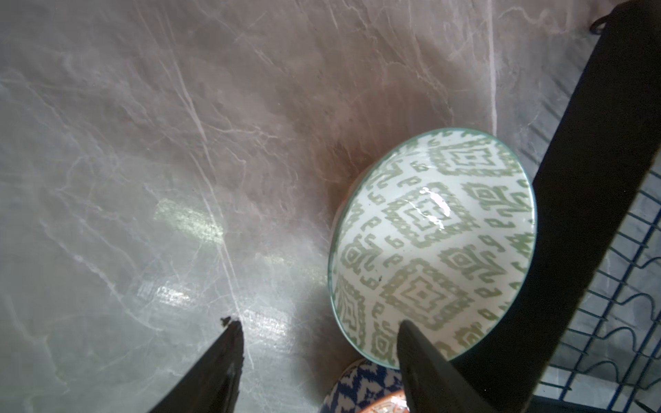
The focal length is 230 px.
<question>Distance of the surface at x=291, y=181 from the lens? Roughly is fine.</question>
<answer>15cm</answer>
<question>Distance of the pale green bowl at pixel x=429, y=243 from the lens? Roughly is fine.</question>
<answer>17cm</answer>
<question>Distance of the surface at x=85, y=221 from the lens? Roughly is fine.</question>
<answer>12cm</answer>
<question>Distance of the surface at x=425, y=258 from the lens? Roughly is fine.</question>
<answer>17cm</answer>
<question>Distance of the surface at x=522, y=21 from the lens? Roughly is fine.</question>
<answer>16cm</answer>
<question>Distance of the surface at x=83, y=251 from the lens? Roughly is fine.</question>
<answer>13cm</answer>
